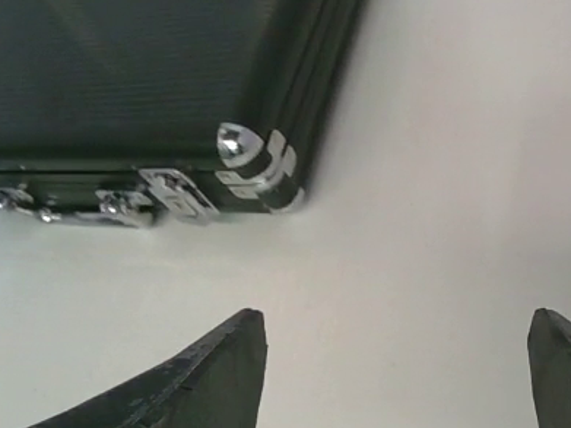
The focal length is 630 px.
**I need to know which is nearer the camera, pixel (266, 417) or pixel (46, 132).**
pixel (266, 417)

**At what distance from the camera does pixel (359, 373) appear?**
28.7 cm

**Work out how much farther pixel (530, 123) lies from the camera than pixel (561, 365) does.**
20.0 cm

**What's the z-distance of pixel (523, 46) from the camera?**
33.5 cm

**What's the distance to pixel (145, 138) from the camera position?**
33.3 cm

